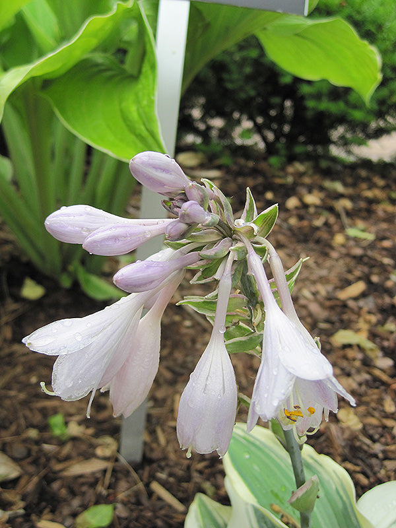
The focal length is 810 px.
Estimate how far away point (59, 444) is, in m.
0.695
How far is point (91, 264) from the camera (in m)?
0.851
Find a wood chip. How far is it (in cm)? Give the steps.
Pixel: (85, 467)
Edges: (61, 472), (108, 462)
Size in pixels = sqrt((108 - 61)**2 + (472 - 462)**2) = 48 px
True size ~ 4.0 cm
Distance = focal length * true size / size in pixels = 810 * 4.0 / 48 = 67.5 cm
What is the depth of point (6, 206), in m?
0.797
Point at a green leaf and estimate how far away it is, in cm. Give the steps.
Pixel: (110, 101)
Edges: (90, 56), (134, 154)
Size in pixels = sqrt((134 - 90)**2 + (154 - 56)**2) = 107 px
True size ~ 8.0 cm
Distance = focal length * true size / size in pixels = 810 * 8.0 / 107 = 60.6 cm
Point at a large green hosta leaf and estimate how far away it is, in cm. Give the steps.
Pixel: (323, 52)
Edges: (258, 31), (379, 74)
Size in pixels = sqrt((379 - 258)**2 + (74 - 31)**2) = 128 px
True size ~ 11.5 cm
Distance = focal length * true size / size in pixels = 810 * 11.5 / 128 = 72.8 cm
